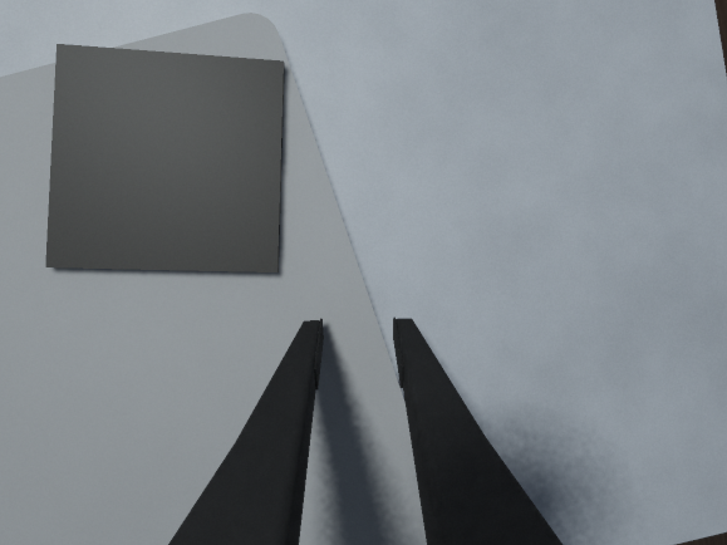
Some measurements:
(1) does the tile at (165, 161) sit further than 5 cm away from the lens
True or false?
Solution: True
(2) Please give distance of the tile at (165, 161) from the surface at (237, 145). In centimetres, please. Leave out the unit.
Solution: 2.6
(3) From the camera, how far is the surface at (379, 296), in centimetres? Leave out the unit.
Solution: 14.3
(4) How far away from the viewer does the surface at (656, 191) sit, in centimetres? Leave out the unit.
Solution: 15.7
